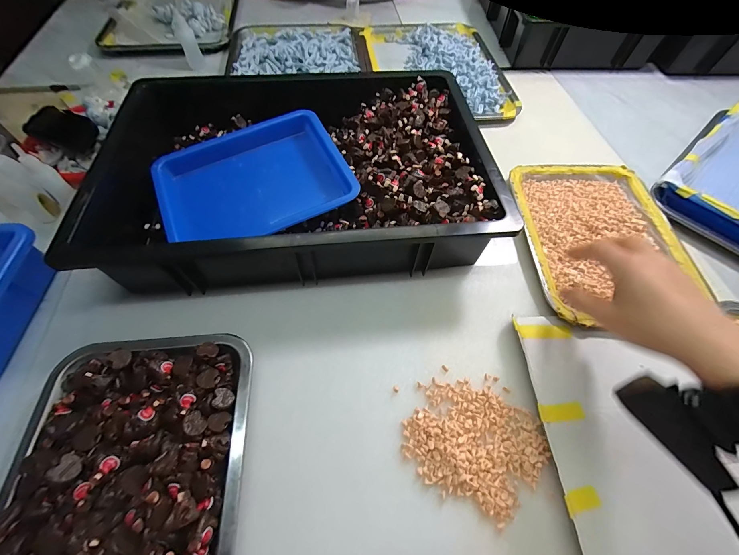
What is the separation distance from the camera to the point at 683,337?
0.20 meters

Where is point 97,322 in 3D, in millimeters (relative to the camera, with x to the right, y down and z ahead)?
(-300, 50, 348)

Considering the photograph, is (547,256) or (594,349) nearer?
(594,349)

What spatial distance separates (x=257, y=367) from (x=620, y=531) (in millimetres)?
342

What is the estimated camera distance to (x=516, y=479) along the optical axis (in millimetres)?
278

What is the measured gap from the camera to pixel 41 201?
40.2 centimetres

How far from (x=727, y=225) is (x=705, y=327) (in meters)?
0.35

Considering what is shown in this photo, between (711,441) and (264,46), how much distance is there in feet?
2.92

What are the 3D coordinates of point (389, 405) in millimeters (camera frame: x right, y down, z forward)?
(20, 127, 313)

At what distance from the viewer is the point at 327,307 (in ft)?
1.15

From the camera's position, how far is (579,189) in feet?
1.54

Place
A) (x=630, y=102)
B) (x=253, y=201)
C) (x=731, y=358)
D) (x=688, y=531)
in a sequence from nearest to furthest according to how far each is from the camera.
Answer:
(x=731, y=358)
(x=688, y=531)
(x=253, y=201)
(x=630, y=102)

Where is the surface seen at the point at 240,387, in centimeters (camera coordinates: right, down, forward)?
(-11.9, 10.2, 29.3)

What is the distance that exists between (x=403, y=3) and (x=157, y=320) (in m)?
0.98

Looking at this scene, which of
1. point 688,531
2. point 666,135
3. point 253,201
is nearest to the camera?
point 688,531

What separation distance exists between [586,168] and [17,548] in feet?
2.37

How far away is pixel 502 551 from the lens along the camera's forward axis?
256 mm

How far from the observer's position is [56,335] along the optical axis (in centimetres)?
33.8

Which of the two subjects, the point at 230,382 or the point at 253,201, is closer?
the point at 230,382

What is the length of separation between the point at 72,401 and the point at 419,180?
1.325 feet

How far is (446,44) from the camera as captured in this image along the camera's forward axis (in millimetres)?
664

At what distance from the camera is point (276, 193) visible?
40.1 centimetres

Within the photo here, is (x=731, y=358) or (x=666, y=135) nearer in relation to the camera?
(x=731, y=358)
